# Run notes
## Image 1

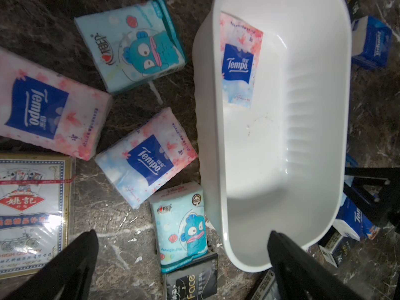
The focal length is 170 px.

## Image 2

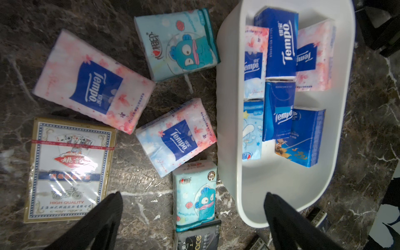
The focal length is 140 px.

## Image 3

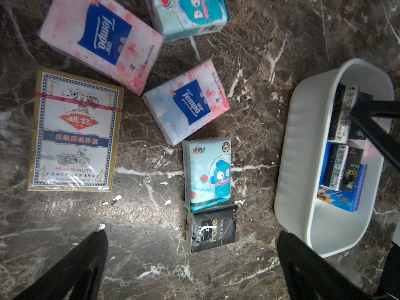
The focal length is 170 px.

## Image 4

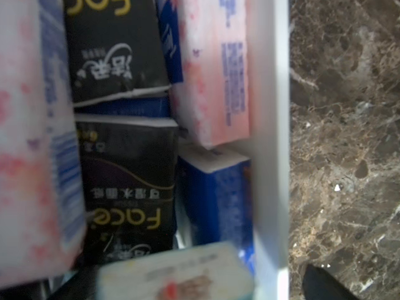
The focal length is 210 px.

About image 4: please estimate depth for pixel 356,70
17.1 centimetres
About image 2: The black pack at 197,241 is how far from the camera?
18.4 centimetres
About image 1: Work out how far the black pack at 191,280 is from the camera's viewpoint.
18.4 centimetres
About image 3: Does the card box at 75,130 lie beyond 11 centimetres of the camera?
yes
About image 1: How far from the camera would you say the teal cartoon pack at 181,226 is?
16.2 centimetres
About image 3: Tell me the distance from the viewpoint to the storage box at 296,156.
23.3 centimetres
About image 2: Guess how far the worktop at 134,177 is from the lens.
16.5 centimetres
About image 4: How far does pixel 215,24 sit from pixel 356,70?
15.2 centimetres
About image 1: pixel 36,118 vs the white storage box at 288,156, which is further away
the white storage box at 288,156
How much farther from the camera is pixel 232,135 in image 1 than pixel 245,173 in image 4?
11.0 centimetres
